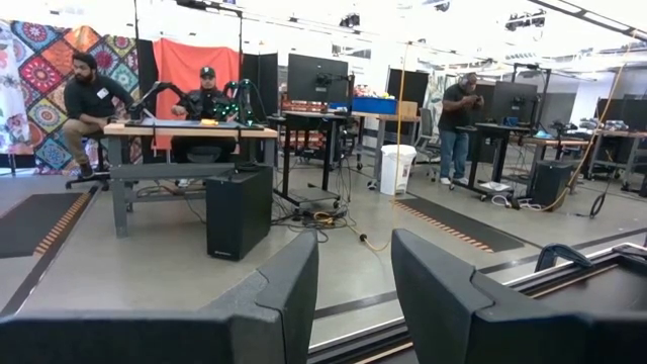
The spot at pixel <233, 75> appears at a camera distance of 3.51 m.
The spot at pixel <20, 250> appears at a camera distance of 1.95 m.
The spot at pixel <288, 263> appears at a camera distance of 0.08 m.
